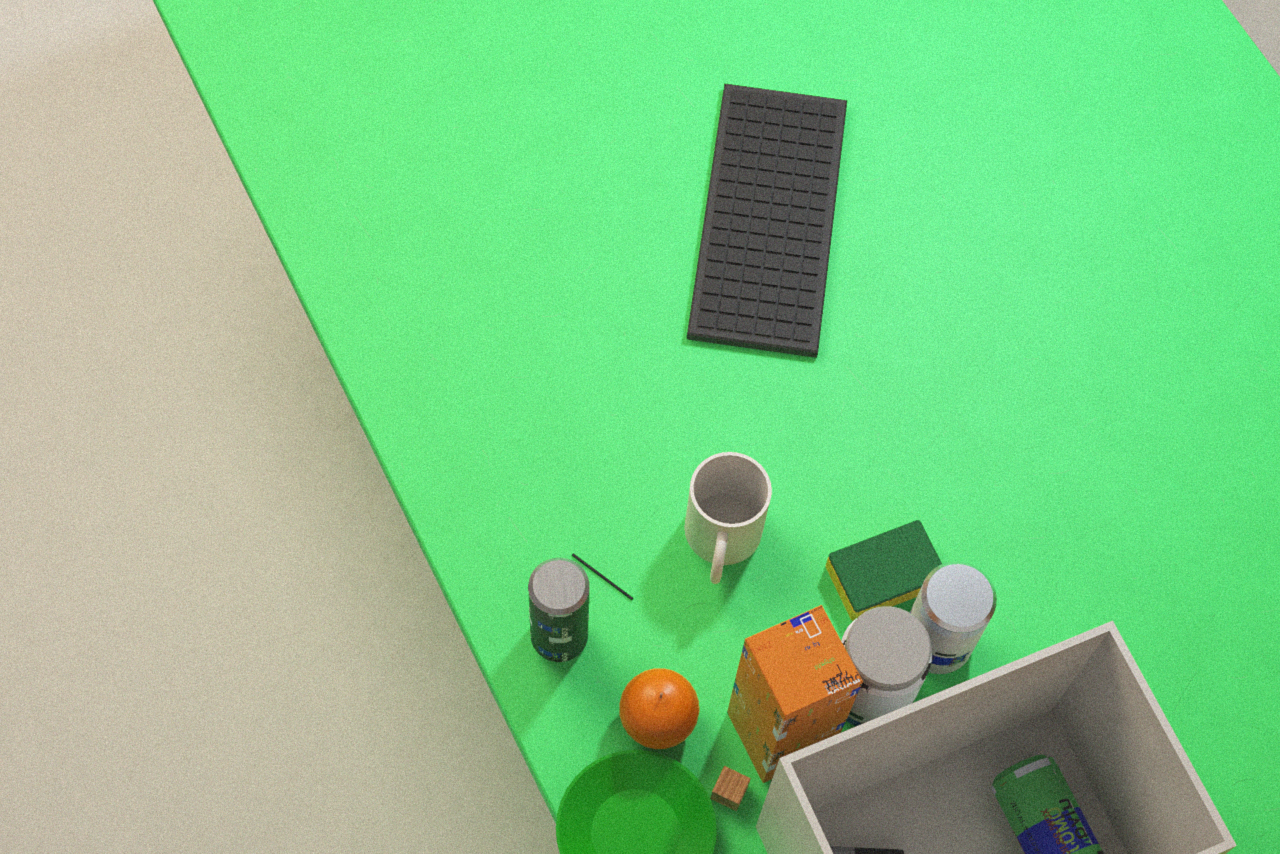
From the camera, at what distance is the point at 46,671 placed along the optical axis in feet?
8.158

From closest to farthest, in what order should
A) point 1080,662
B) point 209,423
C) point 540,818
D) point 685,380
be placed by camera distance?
point 1080,662, point 685,380, point 540,818, point 209,423

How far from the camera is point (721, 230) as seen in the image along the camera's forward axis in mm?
2020

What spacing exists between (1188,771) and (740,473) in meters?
0.493

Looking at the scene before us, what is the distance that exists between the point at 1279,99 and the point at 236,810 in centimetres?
144.7

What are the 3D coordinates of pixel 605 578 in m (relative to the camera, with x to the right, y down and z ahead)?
(-0.032, 0.141, 1.871)

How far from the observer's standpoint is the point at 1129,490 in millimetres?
1931

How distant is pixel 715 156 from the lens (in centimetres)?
206.1

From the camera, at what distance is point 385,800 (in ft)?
7.980

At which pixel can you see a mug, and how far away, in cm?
[727, 501], 190.8 cm

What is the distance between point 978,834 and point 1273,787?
0.275 meters

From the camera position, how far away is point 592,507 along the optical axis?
1905 mm

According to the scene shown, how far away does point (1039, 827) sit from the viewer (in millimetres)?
1728

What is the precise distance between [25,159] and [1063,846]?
1786 millimetres

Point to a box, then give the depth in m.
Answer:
(791, 689), 1.623 m

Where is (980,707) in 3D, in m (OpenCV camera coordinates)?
(0.287, 0.236, 1.692)

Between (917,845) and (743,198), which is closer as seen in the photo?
(917,845)

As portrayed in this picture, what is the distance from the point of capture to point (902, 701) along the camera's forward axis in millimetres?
1749

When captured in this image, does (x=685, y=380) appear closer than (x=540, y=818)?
Yes
